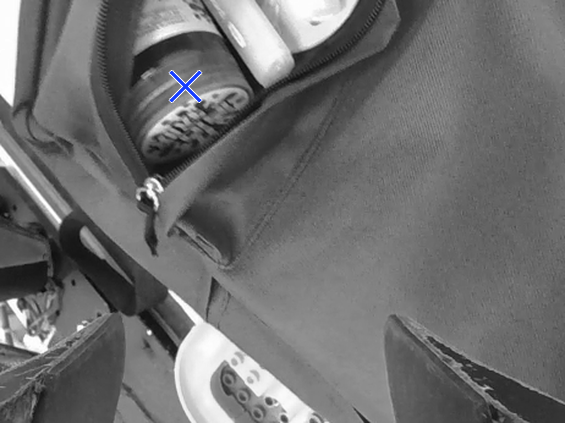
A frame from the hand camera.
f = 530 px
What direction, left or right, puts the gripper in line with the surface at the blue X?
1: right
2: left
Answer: 2
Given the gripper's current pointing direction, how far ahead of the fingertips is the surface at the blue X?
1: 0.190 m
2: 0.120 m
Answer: 2
